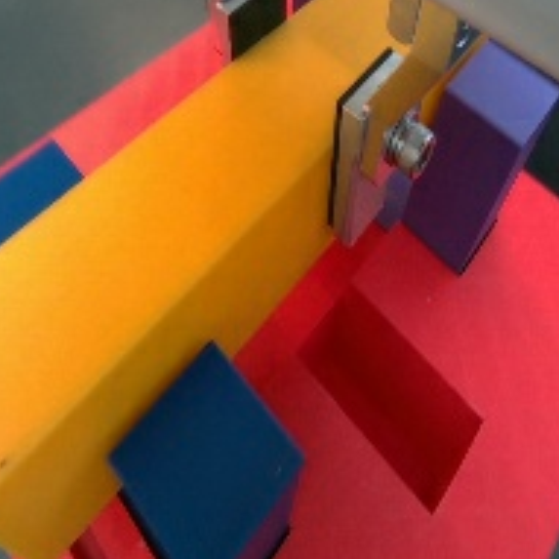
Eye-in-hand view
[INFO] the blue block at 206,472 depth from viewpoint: 9.6 cm
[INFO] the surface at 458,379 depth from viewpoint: 16.9 cm
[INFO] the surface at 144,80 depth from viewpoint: 22.7 cm
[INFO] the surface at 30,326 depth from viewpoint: 8.6 cm
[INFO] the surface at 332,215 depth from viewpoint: 13.3 cm
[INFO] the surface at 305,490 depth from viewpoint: 14.8 cm
